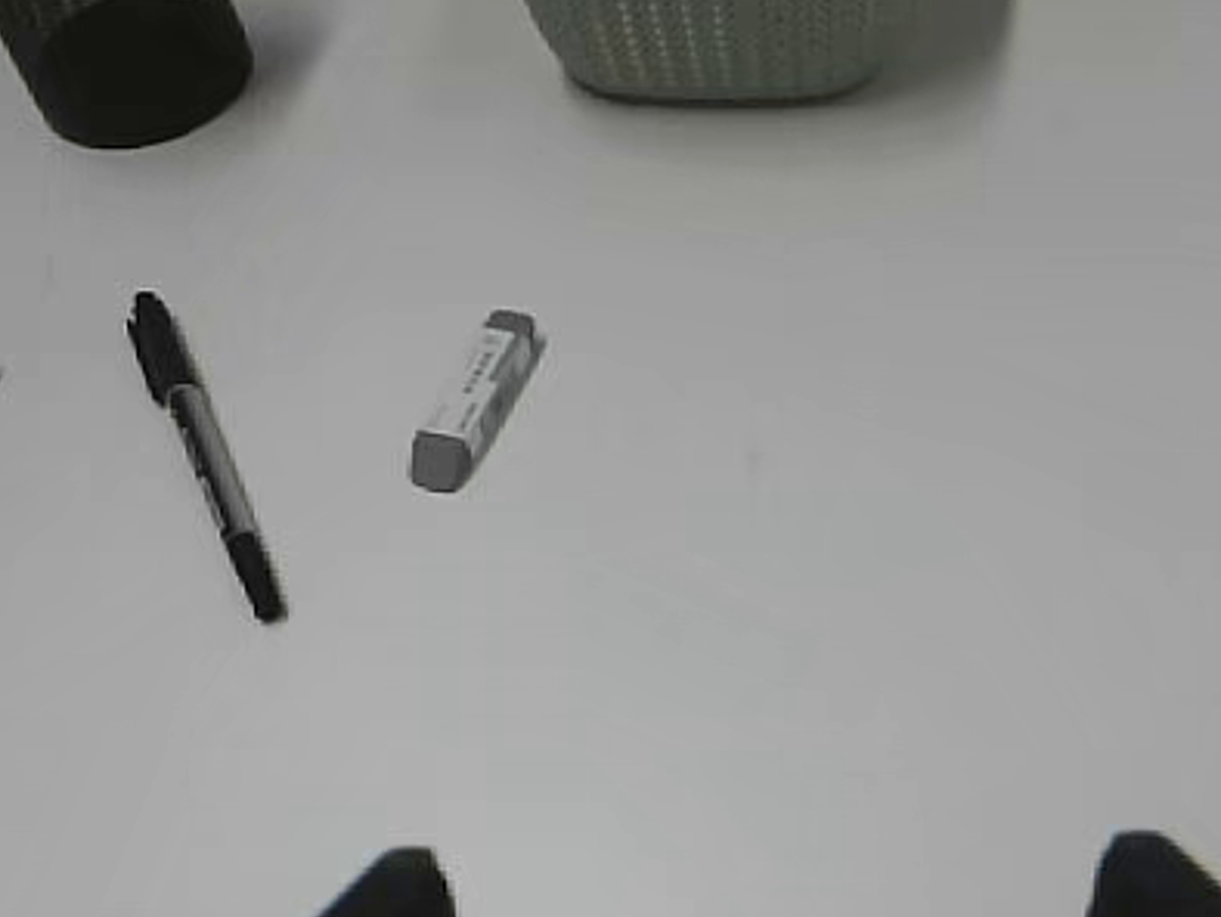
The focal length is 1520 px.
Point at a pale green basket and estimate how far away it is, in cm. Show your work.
Location: (643, 26)
Opposite edges: (540, 29), (909, 29)
Size in the image = 909 - 540 = 369 px
Real size ≈ 12.3 cm
Depth = focal length · real size / size in the image = 1520 · 12.3 / 369 = 50.7 cm
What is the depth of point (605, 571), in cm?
41.6
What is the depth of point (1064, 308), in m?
0.461
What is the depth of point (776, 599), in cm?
40.7
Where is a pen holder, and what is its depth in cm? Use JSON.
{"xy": [125, 48], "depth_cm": 51.5}
